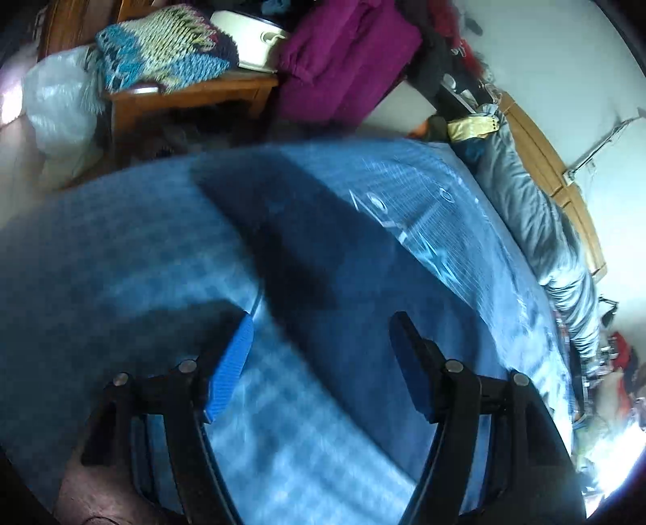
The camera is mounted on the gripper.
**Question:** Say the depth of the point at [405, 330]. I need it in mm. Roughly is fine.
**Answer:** approx. 93 mm

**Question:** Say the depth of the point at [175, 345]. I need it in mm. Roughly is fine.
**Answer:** approx. 88 mm

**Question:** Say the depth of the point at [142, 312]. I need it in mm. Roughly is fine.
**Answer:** approx. 86 mm

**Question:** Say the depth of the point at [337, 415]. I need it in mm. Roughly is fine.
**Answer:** approx. 103 mm

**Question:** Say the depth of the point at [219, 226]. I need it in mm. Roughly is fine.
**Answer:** approx. 127 mm

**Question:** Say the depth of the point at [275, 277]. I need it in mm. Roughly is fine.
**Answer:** approx. 127 mm

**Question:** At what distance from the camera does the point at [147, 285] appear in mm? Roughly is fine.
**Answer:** approx. 93 mm

